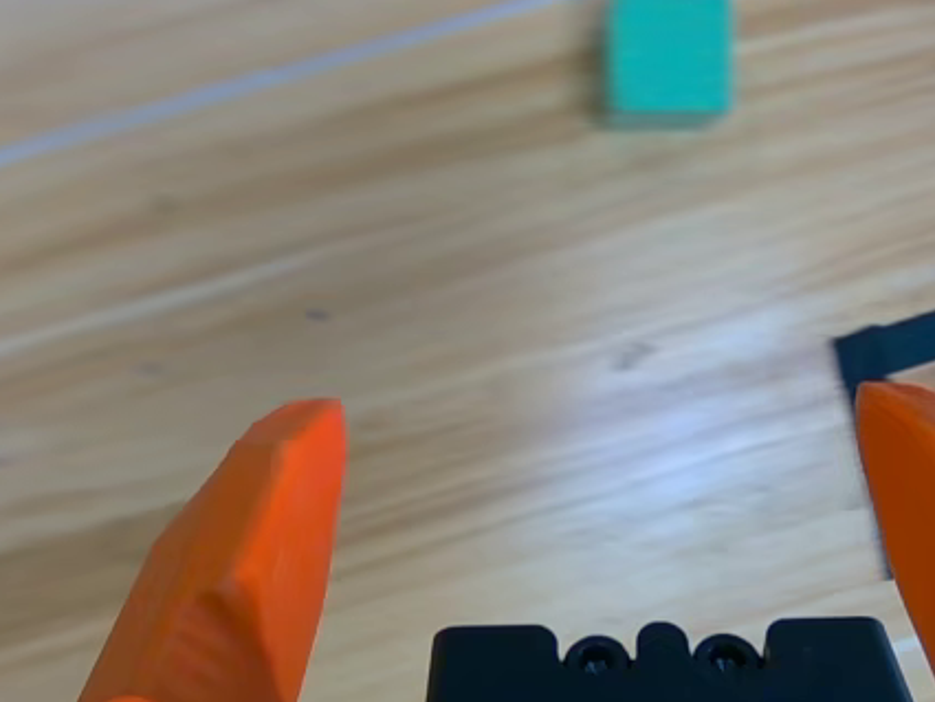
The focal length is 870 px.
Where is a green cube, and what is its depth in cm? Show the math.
Position in the image: (667, 34)
Edge pixels: (606, 57), (731, 57)
Apparent span = 731 - 606 = 125 px
Physical span ≈ 4.2 cm
Depth = focal length * physical span / apparent span = 870 * 4.2 / 125 = 29.2 cm
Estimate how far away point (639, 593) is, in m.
0.348
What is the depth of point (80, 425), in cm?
33.0
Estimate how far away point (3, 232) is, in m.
0.320
